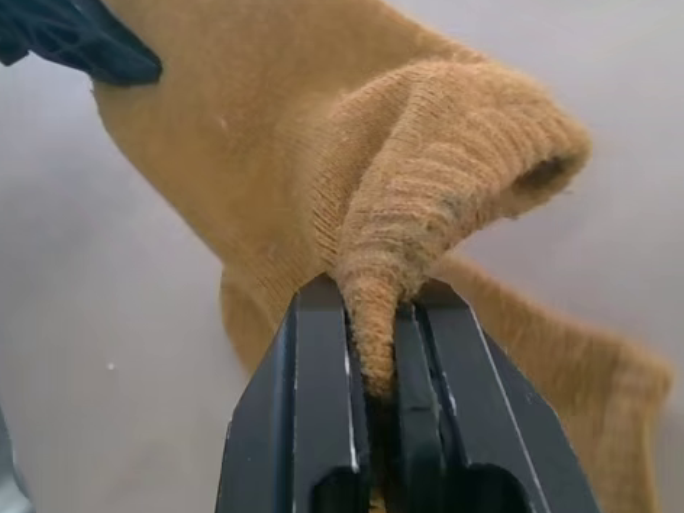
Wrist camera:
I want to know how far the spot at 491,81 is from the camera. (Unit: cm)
9.2
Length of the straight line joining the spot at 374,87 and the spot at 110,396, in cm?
17.1
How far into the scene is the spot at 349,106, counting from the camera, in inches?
4.4
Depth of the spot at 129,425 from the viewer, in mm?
209
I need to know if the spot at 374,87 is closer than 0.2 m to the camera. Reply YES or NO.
YES.
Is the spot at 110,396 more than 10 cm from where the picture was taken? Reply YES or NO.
YES.
